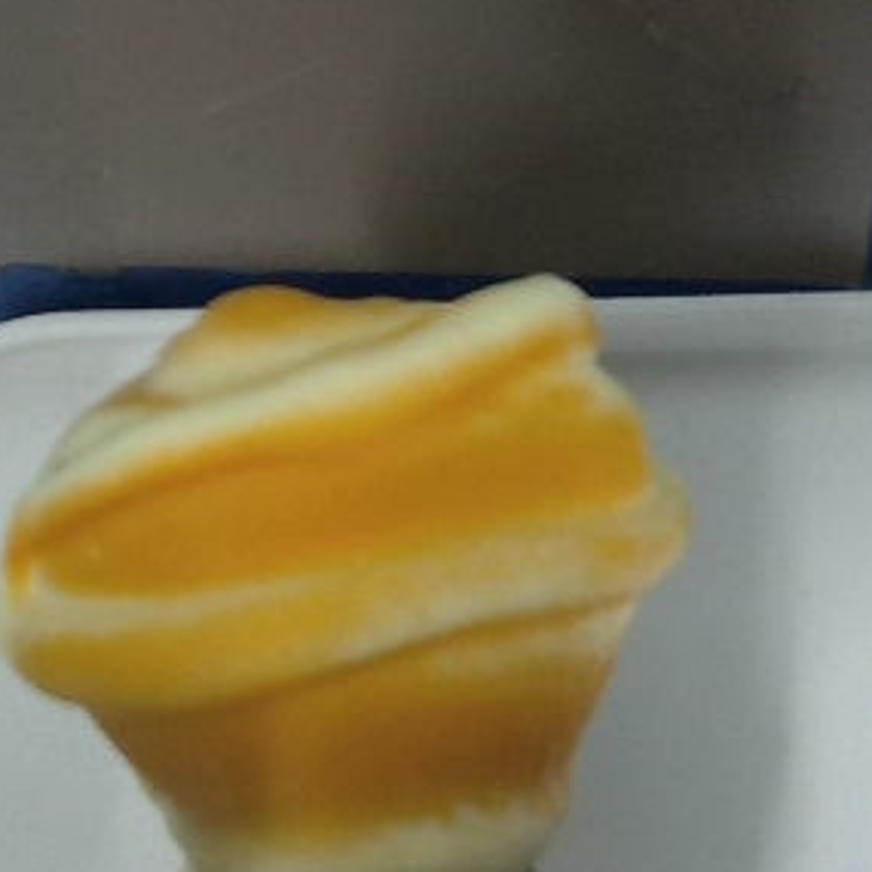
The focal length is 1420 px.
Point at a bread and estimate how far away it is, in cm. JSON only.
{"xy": [335, 567], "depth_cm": 11.9}
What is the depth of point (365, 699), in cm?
11.9
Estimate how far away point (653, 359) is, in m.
0.20
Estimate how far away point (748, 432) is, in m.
0.21
